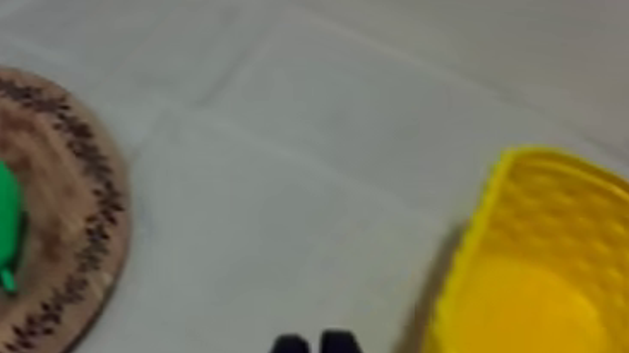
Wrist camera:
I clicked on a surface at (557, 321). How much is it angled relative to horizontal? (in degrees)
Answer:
3°.
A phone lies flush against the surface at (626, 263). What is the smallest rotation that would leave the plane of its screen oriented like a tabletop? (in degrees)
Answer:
83°.
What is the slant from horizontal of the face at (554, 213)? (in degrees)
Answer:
84°.
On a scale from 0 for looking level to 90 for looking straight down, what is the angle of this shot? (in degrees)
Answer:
47°.
